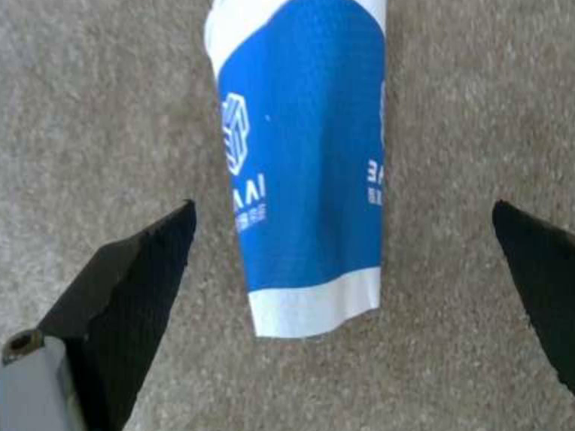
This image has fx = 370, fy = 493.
the spot at (x=447, y=263) range from camera: 17.9 centimeters
the spot at (x=206, y=129) range from camera: 21.8 centimeters
the spot at (x=223, y=425) range from camera: 20.1 centimeters
the spot at (x=445, y=62) range from camera: 18.8 centimeters
the spot at (x=420, y=262) range from camera: 18.3 centimeters
the spot at (x=36, y=31) range from camera: 25.6 centimeters
the spot at (x=557, y=126) camera distance: 17.2 centimeters
